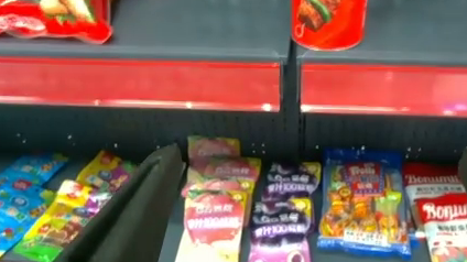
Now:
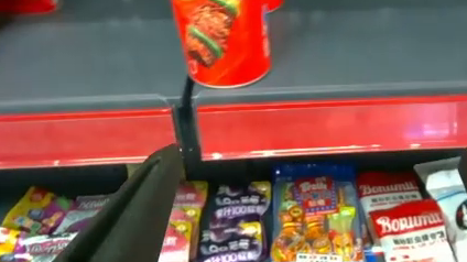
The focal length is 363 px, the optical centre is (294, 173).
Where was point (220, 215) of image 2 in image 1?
[272, 189]
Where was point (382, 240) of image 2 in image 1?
[426, 225]
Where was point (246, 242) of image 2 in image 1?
[295, 216]
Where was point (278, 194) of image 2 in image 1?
[327, 175]
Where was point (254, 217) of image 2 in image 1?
[304, 194]
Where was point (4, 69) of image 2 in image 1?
[135, 27]
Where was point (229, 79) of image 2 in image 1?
[330, 44]
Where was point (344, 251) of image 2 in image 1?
[389, 232]
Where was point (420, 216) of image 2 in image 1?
[465, 205]
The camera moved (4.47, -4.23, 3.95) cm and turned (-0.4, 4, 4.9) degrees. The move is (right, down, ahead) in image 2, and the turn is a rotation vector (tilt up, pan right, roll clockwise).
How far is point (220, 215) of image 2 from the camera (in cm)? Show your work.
In image 1: (272, 189)
Lens distortion: small
Without the rotation = (272, 189) rotated by (0.4, -4, -4.9) degrees = (248, 189)
Disparity in x = 248 - 220 = 28 px
Pixels from centre = 248 - 294 = -46 px
Depth = (focal length * move right - pixels from centre * move ahead) / disparity = (363 * 4.47 - (-46) * 3.95) / 28 = (1622.61 - (-181.7)) / 28 = 1804.31 / 28 = 64.4 cm
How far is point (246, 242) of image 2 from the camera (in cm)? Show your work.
In image 1: (295, 216)
Lens distortion: small
Without the rotation = (295, 216) rotated by (0.4, -4, -4.9) degrees = (273, 214)
Disparity in y = 214 - 242 = -28 px
Pixels from centre = 214 - 173 = 41 px
Depth = (focal length * move down - pixels from centre * move ahead) / disparity = (363 * (-4.23) - 41 * 3.95) / (-28) = (-1535.49 - 161.95) / (-28) = -1697.44 / (-28) = 60.6 cm
